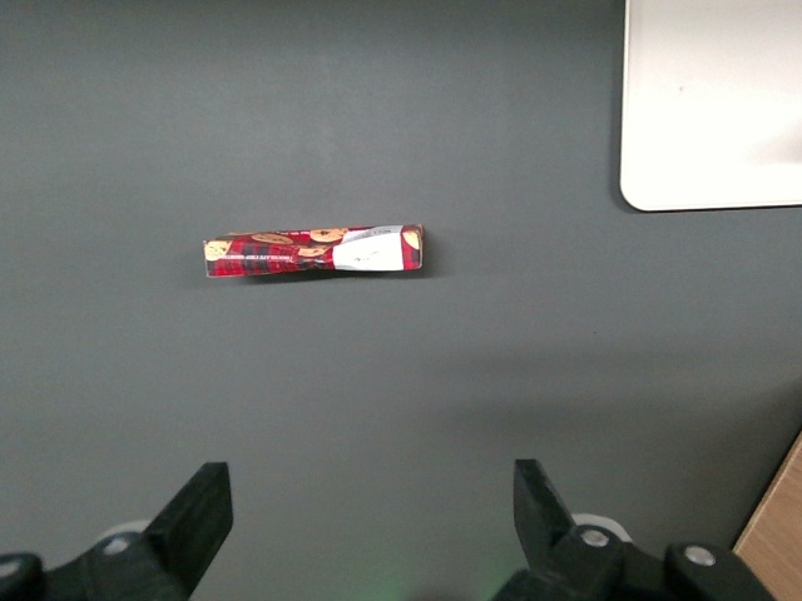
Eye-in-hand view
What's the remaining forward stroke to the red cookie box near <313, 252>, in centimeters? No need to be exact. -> approximately 38 cm
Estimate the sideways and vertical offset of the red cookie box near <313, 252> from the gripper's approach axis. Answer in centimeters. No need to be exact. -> left by 8 cm, then up by 5 cm
